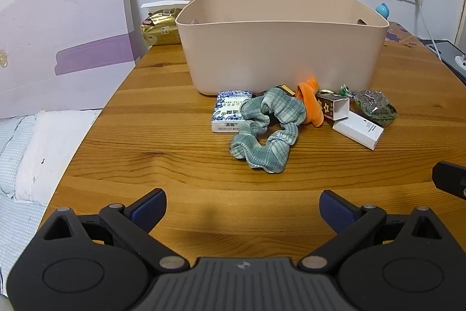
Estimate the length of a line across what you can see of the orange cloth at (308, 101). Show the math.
Real span ≈ 5.8 cm
Edges: (305, 81), (313, 125)
Span in pixels = √((313 - 305)² + (125 - 81)²) = 45 px
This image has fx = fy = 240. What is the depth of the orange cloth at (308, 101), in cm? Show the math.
Depth = focal length × real span / span in pixels = 240 × 5.8 / 45 = 30.9 cm
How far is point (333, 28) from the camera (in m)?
0.260
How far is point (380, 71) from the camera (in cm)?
40.8
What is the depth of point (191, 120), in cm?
33.1
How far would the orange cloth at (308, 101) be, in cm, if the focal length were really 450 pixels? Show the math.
Depth = focal length × real span / span in pixels = 450 × 5.8 / 45 = 58.0 cm
